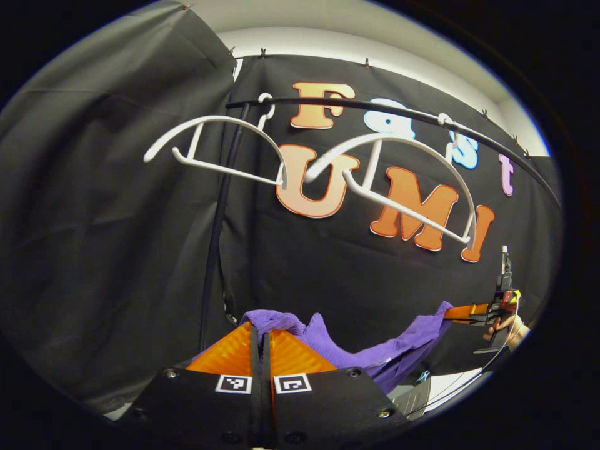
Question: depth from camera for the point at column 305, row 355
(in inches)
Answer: 4 inches

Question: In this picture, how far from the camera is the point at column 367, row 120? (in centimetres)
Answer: 66 centimetres

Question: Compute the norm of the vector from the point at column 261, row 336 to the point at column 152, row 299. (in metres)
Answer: 0.70 metres

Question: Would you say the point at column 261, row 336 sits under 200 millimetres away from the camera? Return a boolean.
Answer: True

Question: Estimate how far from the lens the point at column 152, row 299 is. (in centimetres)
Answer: 54 centimetres

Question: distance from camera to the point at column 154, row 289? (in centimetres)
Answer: 55 centimetres

